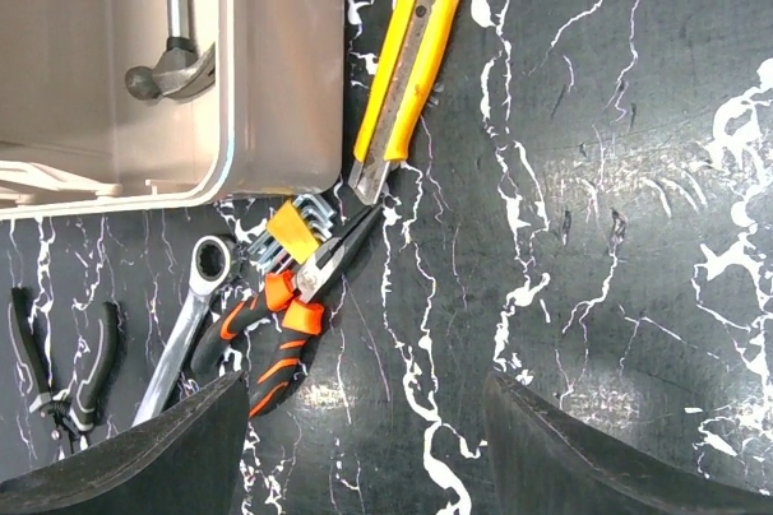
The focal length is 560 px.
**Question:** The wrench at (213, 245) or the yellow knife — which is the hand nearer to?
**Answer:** It would be the yellow knife.

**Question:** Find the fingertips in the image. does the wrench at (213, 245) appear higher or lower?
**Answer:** In the image, the wrench at (213, 245) appears higher than the fingertips.

